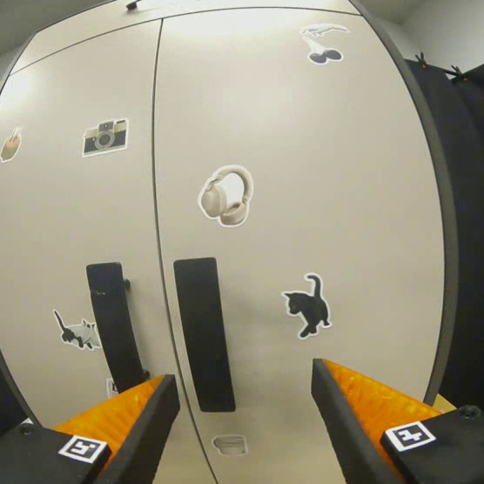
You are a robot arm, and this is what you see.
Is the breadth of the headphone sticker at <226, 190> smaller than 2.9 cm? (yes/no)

no

